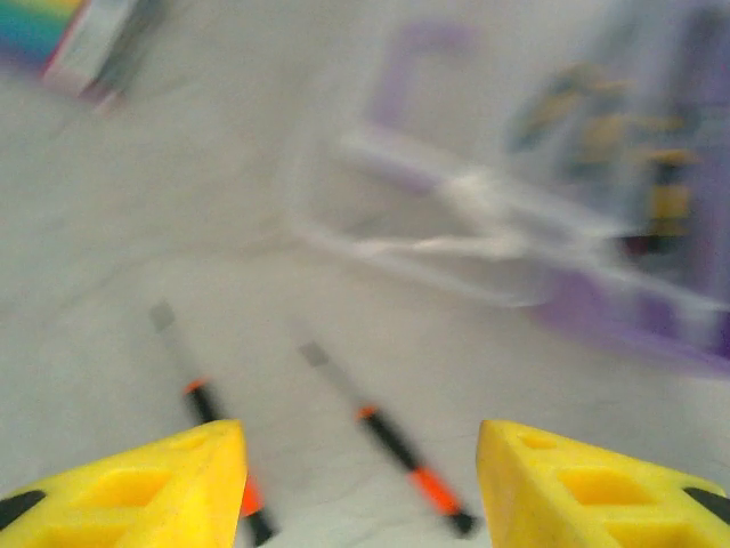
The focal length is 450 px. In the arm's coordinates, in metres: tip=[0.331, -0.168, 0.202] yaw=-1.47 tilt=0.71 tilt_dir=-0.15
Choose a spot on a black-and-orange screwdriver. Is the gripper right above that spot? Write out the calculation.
Black-and-orange screwdriver: pixel (201, 399)
Going straight down, the gripper lands at: (297, 404)
Error right in the image ≈ -0.055 m
Error up in the image ≈ 0.004 m
Image right, in the arm's axes = (cos(yaw), sin(yaw)) = (cos(-1.47), sin(-1.47)) = (0.101, -0.995)
Image up, in the arm's axes = (-sin(yaw), cos(yaw)) = (0.995, 0.101)
Move = error right × image right + error up × image up = -0.055 × (0.101, -0.995) + 0.004 × (0.995, 0.101) = (-0.002, 0.055) m
Target = tip + move = (0.331, -0.168) + (-0.002, 0.055) = (0.329, -0.113) m
Length of the move = √((-0.002)² + 0.055²) = 0.055 m
Lined up (within 0.02 m)? 0.055 ≥ 0.02, so no
